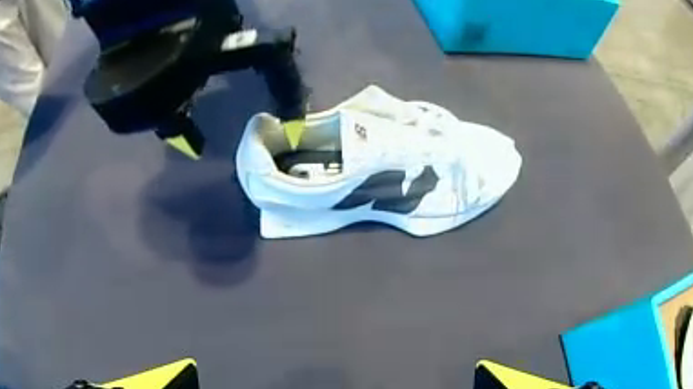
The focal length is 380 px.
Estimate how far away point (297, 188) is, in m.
0.312
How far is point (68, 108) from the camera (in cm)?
44.1
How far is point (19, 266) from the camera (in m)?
0.345
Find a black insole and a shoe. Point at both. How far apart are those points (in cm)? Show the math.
Black insole: at (306, 155), depth ≈ 36.5 cm
Shoe: at (382, 159), depth ≈ 30.4 cm
Gap across the image ≈ 6.8 cm
Depth gap = 36.5 - 30.4 = 6.1 cm
Total distance = √(gap across the image² + depth gap²) = √(6.8² + 6.1²) = 9.1 cm
